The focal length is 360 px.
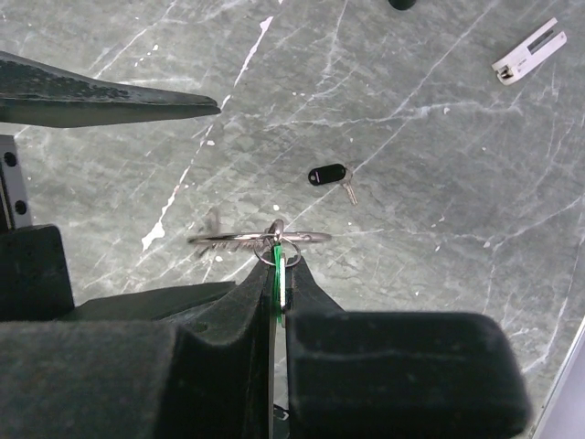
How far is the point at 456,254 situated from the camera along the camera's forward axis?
494 millimetres

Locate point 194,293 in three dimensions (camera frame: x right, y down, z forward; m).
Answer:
(-0.044, 0.032, 0.151)

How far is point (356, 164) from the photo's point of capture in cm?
46.8

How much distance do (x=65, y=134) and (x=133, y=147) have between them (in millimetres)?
77

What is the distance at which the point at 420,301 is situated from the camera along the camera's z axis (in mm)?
487

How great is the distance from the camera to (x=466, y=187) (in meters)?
0.494

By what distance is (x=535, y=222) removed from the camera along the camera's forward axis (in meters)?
0.512

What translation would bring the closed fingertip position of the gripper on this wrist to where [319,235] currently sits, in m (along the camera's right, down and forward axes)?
(0.029, 0.007, 0.311)

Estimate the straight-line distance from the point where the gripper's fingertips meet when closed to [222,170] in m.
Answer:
0.315

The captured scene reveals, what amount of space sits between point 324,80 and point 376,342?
1.528 ft

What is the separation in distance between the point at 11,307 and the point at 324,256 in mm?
362

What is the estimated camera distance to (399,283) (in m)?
0.481

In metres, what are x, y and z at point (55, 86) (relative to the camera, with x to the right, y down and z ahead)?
(-0.081, -0.043, 0.119)

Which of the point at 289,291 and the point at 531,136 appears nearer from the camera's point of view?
the point at 289,291

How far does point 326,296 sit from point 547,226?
548 mm

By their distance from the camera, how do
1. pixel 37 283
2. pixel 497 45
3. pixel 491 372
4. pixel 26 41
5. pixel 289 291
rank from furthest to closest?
1. pixel 497 45
2. pixel 26 41
3. pixel 37 283
4. pixel 289 291
5. pixel 491 372

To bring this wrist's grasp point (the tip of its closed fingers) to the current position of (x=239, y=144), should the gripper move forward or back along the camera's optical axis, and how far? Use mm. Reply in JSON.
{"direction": "forward", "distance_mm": 295}

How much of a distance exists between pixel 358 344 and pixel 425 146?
0.491 meters

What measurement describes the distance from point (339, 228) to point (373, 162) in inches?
3.83

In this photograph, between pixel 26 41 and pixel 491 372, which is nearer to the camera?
pixel 491 372

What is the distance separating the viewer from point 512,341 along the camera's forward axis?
20.11 inches

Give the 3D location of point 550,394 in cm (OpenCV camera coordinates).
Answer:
(37.2, 26.3, 52.6)

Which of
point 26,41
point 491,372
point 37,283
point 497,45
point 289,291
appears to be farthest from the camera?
point 497,45

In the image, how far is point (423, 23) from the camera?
1.568 feet

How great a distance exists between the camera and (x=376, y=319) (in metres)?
0.035

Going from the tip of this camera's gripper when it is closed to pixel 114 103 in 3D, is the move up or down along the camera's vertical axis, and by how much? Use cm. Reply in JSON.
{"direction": "up", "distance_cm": 5.7}

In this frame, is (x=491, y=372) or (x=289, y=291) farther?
(x=289, y=291)
